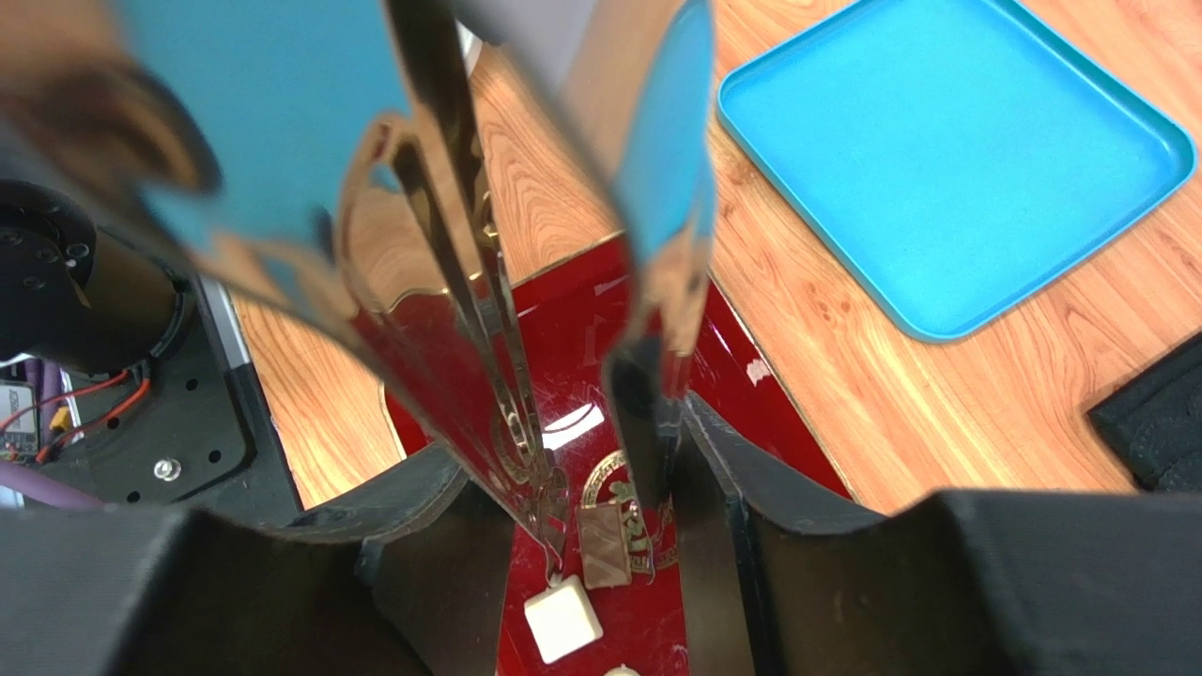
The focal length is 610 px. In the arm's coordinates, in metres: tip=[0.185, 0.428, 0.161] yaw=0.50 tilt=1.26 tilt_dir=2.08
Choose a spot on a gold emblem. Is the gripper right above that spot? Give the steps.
Gold emblem: at (607, 486)
Where the gripper would land: (606, 483)
Gap right in the picture ≈ 0.000 m
Gap up in the picture ≈ -0.001 m
Picture right, in the arm's axes = (cos(yaw), sin(yaw)) = (cos(0.50), sin(0.50)) = (0.878, 0.479)
Picture up, in the arm's axes = (-sin(yaw), cos(yaw)) = (-0.479, 0.878)
Move = gap right · picture right + gap up · picture up = 0.000 · (0.878, 0.479) + (-0.001) · (-0.479, 0.878) = (0.000, -0.001) m
Target = tip + move = (0.185, 0.428) + (0.000, -0.001) = (0.185, 0.427) m
Length of the move = √(0.000² + (-0.001)²) = 0.001 m
Lined up (within 0.02 m)? 0.001 < 0.02, so yes
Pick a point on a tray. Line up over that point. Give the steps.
Tray: at (953, 144)
Where the gripper would land: (606, 483)
Gap right in the picture ≈ 0.191 m
Gap up in the picture ≈ 0.177 m
Picture right, in the arm's axes = (cos(yaw), sin(yaw)) = (cos(0.50), sin(0.50)) = (0.878, 0.479)
Picture up, in the arm's axes = (-sin(yaw), cos(yaw)) = (-0.479, 0.878)
Move = gap right · picture right + gap up · picture up = 0.191 · (0.878, 0.479) + 0.177 · (-0.479, 0.878) = (0.083, 0.247) m
Target = tip + move = (0.185, 0.428) + (0.083, 0.247) = (0.268, 0.675) m
Length of the move = √(0.083² + 0.247²) = 0.261 m
Lined up already (within 0.02 m)? 0.261 ≥ 0.02, so no
